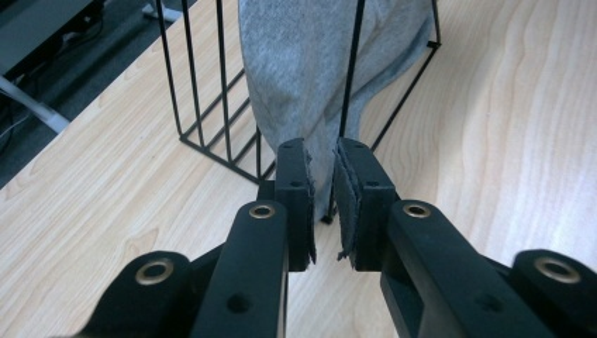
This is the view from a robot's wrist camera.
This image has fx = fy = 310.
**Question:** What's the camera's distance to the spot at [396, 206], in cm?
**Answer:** Roughly 7.6 centimetres.

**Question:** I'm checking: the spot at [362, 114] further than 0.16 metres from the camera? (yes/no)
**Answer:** Yes.

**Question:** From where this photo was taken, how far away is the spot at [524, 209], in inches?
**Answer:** Roughly 7.6 inches.

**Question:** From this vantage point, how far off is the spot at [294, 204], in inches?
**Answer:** Roughly 3.3 inches.

